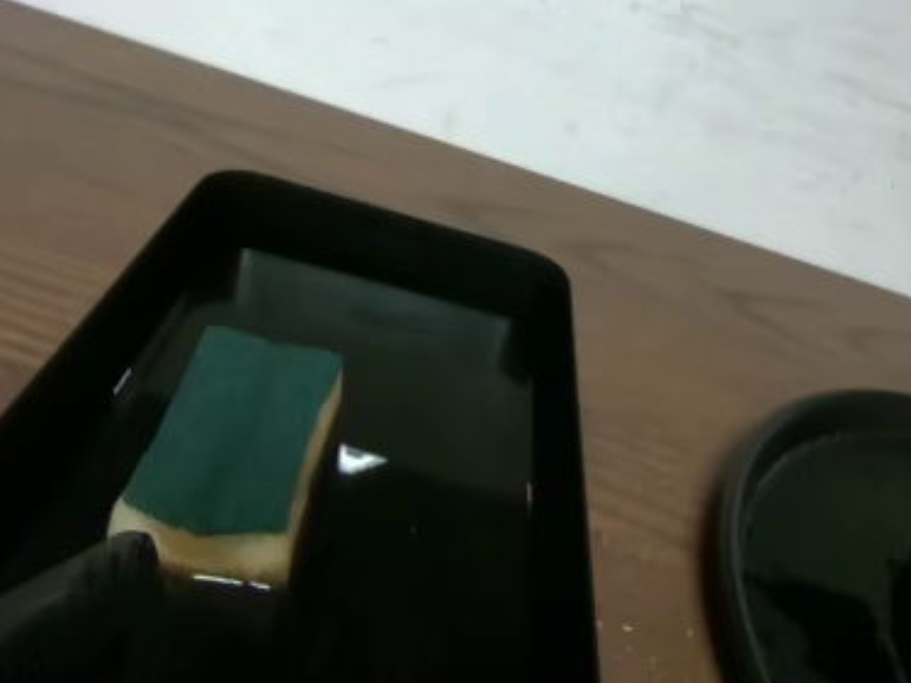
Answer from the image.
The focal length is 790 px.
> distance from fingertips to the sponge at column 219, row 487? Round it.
19 cm
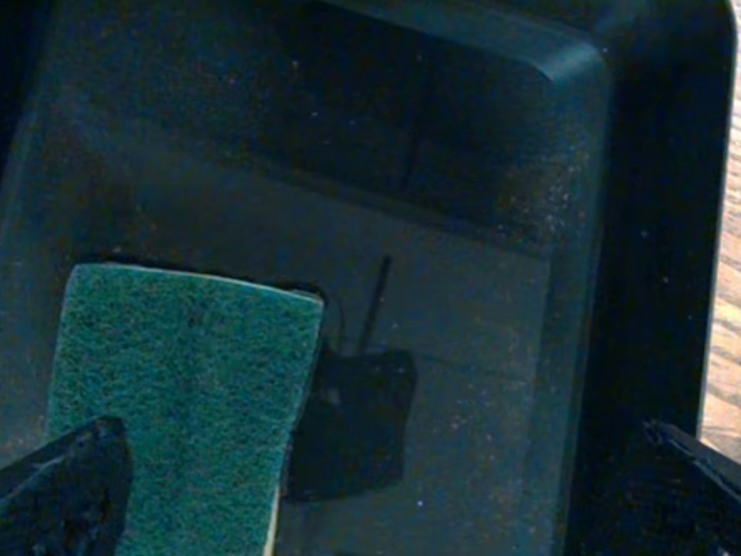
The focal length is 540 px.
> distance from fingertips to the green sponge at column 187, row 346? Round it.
5 cm
